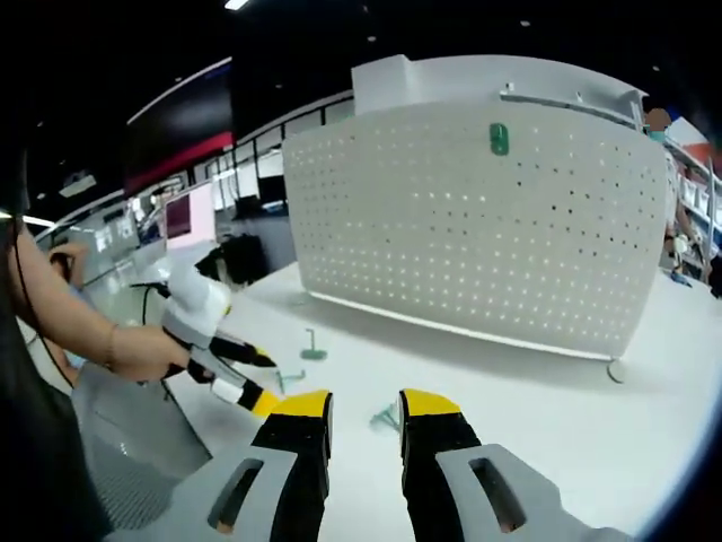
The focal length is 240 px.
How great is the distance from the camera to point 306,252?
524mm

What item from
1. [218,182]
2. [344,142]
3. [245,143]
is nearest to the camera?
[344,142]

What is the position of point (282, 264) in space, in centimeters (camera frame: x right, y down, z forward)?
(-87.9, -15.9, 243.2)

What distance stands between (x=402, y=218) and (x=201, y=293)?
30.0 centimetres

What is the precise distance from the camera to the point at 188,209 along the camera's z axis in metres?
0.695

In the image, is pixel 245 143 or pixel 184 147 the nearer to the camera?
pixel 184 147

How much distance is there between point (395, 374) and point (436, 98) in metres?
2.957

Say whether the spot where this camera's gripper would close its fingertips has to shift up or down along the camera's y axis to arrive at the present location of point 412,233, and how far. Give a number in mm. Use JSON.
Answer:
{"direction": "up", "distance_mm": 129}

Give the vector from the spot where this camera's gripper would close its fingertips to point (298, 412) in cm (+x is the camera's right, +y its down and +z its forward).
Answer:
(-3.7, -0.4, -4.7)

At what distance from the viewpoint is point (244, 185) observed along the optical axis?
493.6 cm

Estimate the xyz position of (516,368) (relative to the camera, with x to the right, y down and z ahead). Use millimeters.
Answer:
(228, 134, 292)

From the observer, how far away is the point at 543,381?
25.5 cm

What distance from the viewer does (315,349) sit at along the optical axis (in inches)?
15.37

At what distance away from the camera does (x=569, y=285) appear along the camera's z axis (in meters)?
0.254

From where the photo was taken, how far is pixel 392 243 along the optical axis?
0.396m

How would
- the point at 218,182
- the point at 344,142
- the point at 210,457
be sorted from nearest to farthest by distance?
the point at 210,457 → the point at 344,142 → the point at 218,182

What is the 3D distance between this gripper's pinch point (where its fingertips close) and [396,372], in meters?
0.219

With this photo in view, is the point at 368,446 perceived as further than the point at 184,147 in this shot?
No

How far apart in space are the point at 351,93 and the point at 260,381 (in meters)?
4.066

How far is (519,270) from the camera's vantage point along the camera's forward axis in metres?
0.295

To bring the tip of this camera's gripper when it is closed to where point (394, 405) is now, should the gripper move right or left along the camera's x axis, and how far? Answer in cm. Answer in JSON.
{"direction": "right", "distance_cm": 2.4}

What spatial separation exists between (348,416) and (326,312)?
262mm

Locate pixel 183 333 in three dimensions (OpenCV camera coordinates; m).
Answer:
(-0.183, 0.054, 0.185)

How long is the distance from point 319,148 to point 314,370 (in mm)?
388

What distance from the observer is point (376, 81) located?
6.945 ft

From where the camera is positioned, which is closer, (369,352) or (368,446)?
(368,446)

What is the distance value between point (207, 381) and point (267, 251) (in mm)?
2490
